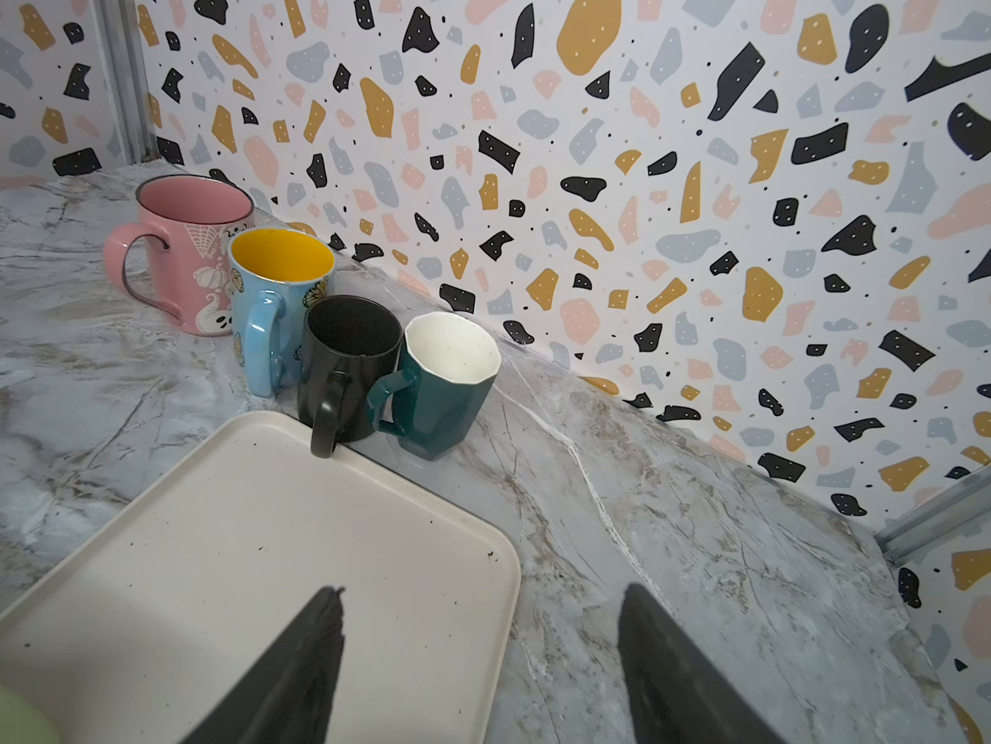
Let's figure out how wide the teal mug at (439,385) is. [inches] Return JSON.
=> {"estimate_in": 2.9}
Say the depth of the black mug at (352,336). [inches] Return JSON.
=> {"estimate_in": 15.4}
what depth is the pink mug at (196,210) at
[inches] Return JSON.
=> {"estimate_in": 15.7}
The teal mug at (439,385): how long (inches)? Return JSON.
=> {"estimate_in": 4.8}
